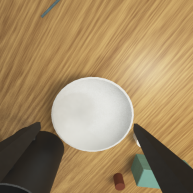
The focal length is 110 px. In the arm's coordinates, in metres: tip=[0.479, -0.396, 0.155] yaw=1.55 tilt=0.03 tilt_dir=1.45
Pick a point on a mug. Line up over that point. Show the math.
Mug: pixel (35, 166)
Spot straight below the gripper: (90, 100)
Error right in the picture ≈ -0.078 m
Error up in the picture ≈ -0.080 m
Picture right, in the arm's axes = (cos(yaw), sin(yaw)) = (cos(1.55), sin(1.55)) = (0.021, 1.000)
Picture up, in the arm's axes = (-sin(yaw), cos(yaw)) = (-1.000, 0.021)
Move = error right × picture right + error up × picture up = -0.078 × (0.021, 1.000) + (-0.080) × (-1.000, 0.021) = (0.078, -0.080) m
Target = tip + move = (0.479, -0.396) + (0.078, -0.080) = (0.557, -0.476) m
Distance to move = √(0.078² + (-0.080)²) = 0.112 m
Already lined up (within 0.02 m)? 0.112 ≥ 0.02, so no
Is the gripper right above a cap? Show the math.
Cap: pixel (119, 181)
Spot straight below the gripper: (90, 100)
Error right in the picture ≈ 0.067 m
Error up in the picture ≈ -0.193 m
Picture right, in the arm's axes = (cos(yaw), sin(yaw)) = (cos(1.55), sin(1.55)) = (0.021, 1.000)
Picture up, in the arm's axes = (-sin(yaw), cos(yaw)) = (-1.000, 0.021)
Move = error right × picture right + error up × picture up = 0.067 × (0.021, 1.000) + (-0.193) × (-1.000, 0.021) = (0.194, 0.063) m
Target = tip + move = (0.479, -0.396) + (0.194, 0.063) = (0.673, -0.333) m
Distance to move = √(0.194² + 0.063²) = 0.204 m
Lined up (within 0.02 m)? 0.204 ≥ 0.02, so no
